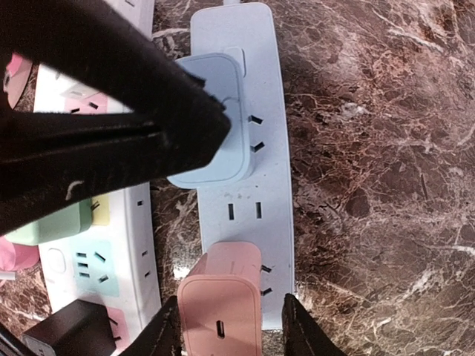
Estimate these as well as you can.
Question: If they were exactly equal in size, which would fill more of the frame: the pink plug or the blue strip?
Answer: the pink plug

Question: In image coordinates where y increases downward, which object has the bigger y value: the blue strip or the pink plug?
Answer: the pink plug

